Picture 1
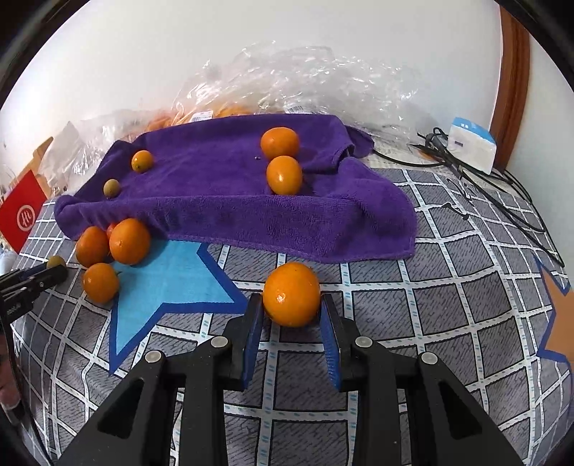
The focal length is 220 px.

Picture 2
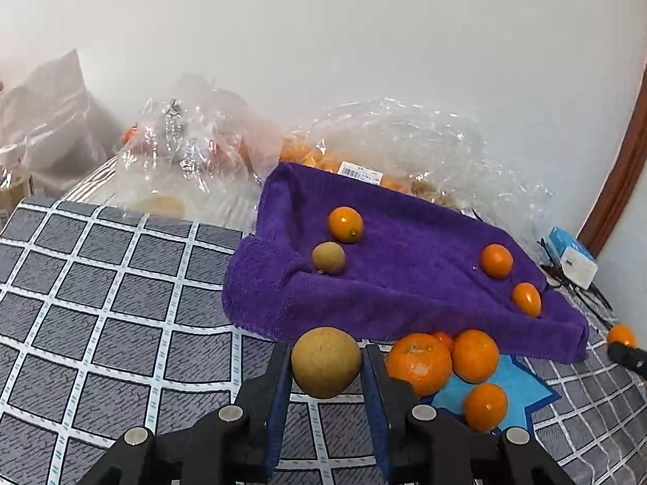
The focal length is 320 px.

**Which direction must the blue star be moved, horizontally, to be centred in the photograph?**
left

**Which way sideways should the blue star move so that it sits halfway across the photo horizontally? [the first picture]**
right

